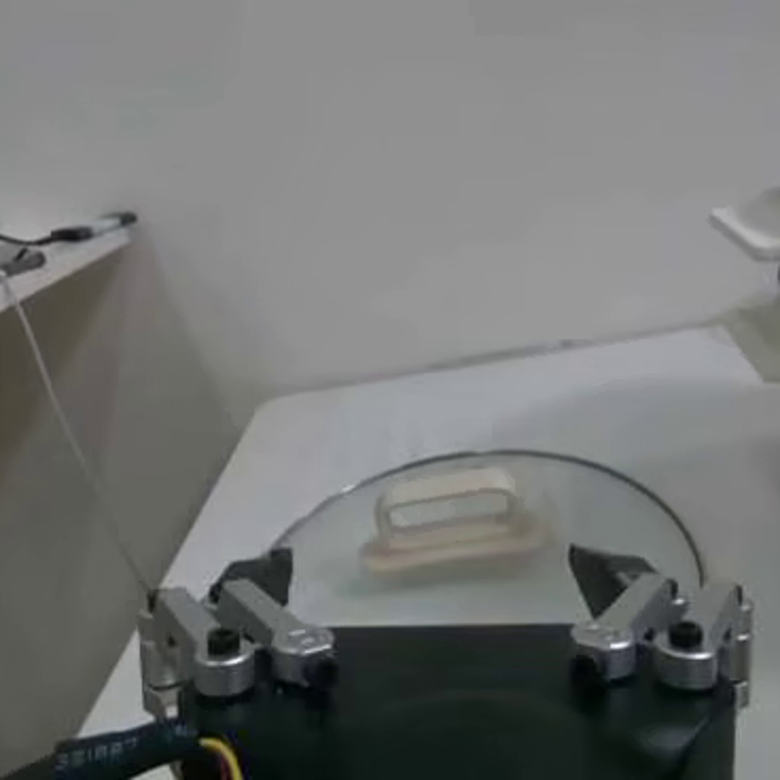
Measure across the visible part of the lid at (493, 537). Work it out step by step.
True span ≈ 27.4 cm
Opposite edges: (278, 541), (687, 534)
Span in pixels = √((687 - 278)² + (541 - 534)²) = 409 px
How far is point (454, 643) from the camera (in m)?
0.169
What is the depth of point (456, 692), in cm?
15.0
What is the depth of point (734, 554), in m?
0.401
